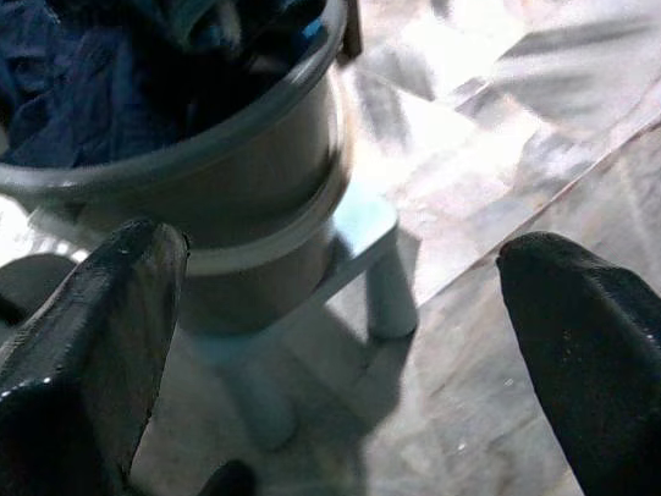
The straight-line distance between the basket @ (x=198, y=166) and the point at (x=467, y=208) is 73.2 cm.
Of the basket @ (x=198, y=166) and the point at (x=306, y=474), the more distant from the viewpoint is the point at (x=306, y=474).
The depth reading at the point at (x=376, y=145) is 105.0 cm.
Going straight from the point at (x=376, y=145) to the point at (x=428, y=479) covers 64.0 cm.
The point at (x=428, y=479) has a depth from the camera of 70.9 cm.
